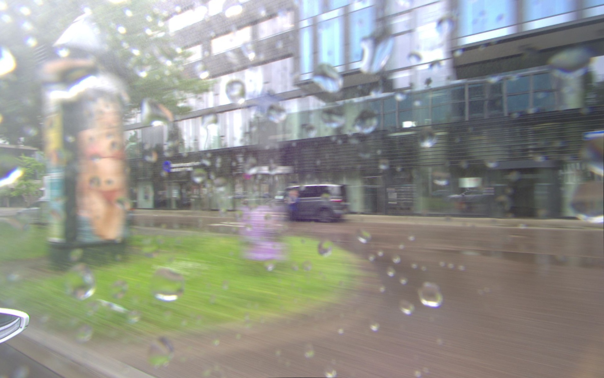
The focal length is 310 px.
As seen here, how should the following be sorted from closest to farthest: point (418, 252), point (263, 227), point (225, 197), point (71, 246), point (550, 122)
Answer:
1. point (263, 227)
2. point (71, 246)
3. point (418, 252)
4. point (550, 122)
5. point (225, 197)

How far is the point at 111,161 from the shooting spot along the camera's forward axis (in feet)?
22.1

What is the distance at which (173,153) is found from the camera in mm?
28208

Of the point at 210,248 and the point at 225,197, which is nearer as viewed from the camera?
the point at 210,248

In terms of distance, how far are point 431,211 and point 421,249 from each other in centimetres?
1019

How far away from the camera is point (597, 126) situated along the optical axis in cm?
1388

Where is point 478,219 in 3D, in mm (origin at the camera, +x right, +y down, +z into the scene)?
(9066, 1214, 15939)

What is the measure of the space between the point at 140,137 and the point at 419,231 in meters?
30.0

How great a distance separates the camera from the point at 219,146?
2618 cm

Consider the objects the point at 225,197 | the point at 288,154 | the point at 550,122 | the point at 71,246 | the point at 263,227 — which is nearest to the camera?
the point at 263,227

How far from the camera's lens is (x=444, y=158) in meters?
17.2

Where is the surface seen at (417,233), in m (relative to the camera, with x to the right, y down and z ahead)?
(4.23, 1.37, 11.37)

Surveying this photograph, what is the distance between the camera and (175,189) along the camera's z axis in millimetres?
35263

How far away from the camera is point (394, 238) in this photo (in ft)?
34.6

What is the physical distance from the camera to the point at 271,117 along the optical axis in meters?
5.33

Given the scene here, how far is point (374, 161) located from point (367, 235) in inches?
442

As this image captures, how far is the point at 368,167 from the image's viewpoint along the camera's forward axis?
20463mm

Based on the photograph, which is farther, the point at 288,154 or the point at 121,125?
the point at 288,154

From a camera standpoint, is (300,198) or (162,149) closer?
(300,198)

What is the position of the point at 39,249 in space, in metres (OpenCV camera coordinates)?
(-6.93, 1.39, 8.15)

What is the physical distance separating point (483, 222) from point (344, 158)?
9114 millimetres

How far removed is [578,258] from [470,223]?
717cm

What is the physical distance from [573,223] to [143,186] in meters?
33.7
